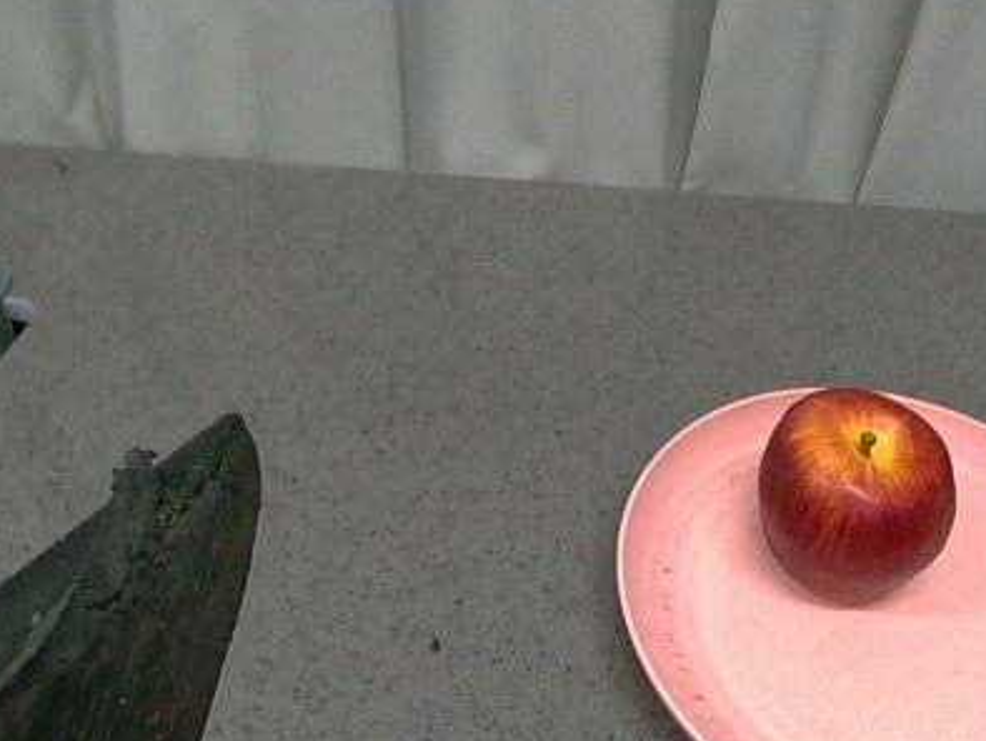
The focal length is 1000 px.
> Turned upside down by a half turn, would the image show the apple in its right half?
No.
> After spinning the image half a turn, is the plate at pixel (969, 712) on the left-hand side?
Yes.
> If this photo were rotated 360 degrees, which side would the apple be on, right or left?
Right.
